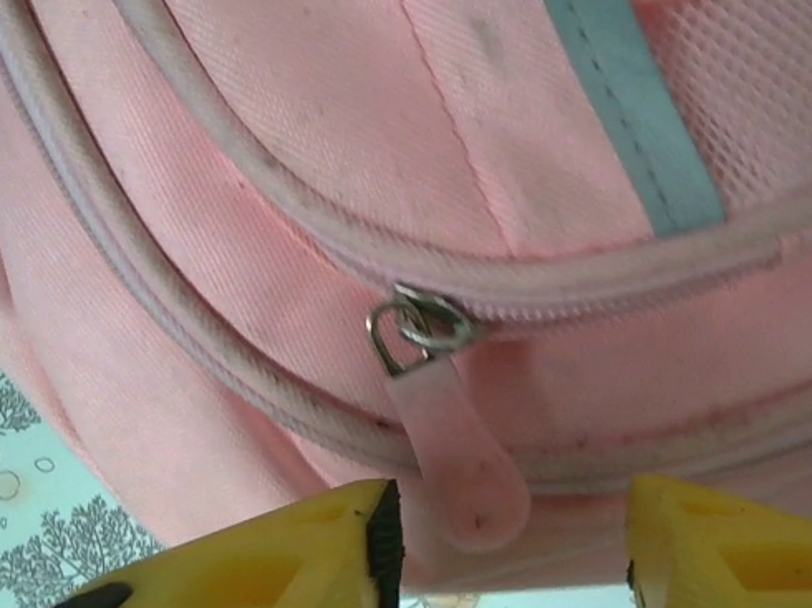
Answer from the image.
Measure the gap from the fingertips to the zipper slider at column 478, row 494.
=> 0.2 inches.
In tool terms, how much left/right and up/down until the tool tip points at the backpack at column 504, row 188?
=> Move 0.0 inches to the left and 1.6 inches up to align with the backpack at column 504, row 188.
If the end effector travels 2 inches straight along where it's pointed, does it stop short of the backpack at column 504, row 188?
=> nope
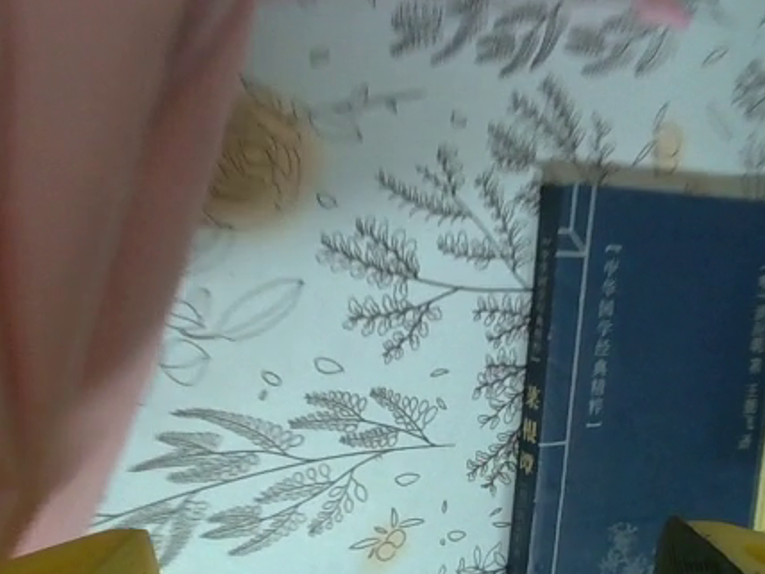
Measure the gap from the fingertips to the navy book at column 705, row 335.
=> 5.3 inches.
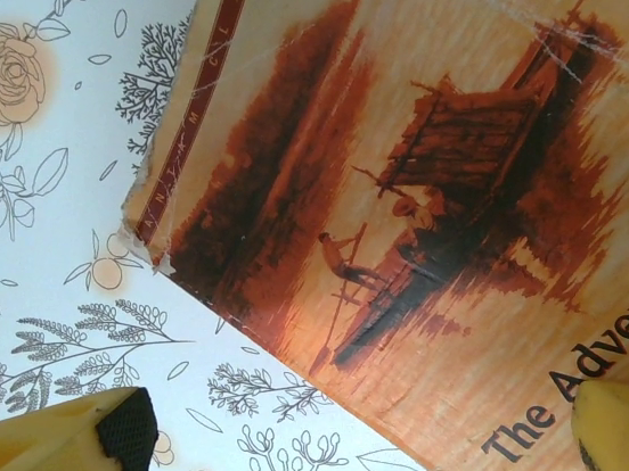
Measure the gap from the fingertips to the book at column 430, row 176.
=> 1.9 inches.
